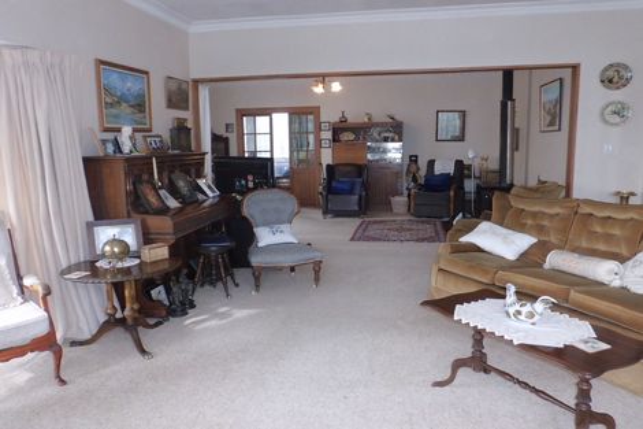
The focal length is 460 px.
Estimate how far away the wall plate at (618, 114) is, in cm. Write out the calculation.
Endpoints: (600, 112), (632, 112)
True size: about 37.7 cm
Size in the image = 632 - 600 = 32 px
Distance from the camera = focal length * true size / size in the image = 460 * 37.7 / 32 = 541.9 cm
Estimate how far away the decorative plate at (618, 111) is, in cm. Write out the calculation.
Endpoints: (600, 112), (632, 112)
True size: about 37.1 cm
Size in the image = 632 - 600 = 32 px
Distance from the camera = focal length * true size / size in the image = 460 * 37.1 / 32 = 533.3 cm
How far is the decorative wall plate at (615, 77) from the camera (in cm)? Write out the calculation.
Endpoints: (598, 76), (633, 76)
True size: about 33.8 cm
Size in the image = 633 - 598 = 35 px
Distance from the camera = focal length * true size / size in the image = 460 * 33.8 / 35 = 444.2 cm
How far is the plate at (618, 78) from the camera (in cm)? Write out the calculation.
Endpoints: (598, 76), (633, 76)
True size: about 33.9 cm
Size in the image = 633 - 598 = 35 px
Distance from the camera = focal length * true size / size in the image = 460 * 33.9 / 35 = 445.5 cm
